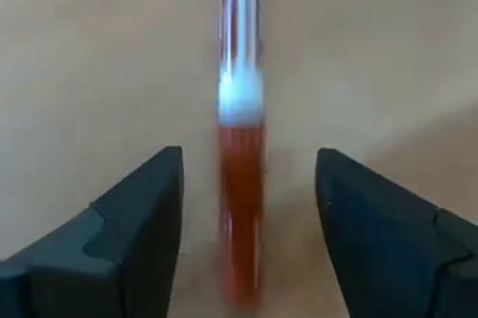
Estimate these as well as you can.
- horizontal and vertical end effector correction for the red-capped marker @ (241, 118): 0.4 centimetres left, 1.0 centimetres up.
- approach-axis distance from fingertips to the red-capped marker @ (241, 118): 1.1 centimetres.
